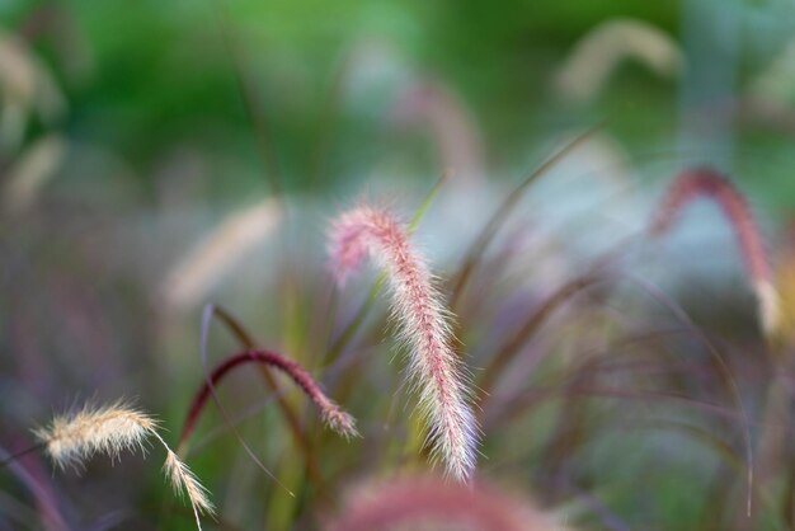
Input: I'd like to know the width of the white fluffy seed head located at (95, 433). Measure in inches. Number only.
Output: 0.9
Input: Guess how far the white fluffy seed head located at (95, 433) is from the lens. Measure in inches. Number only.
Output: 28.8
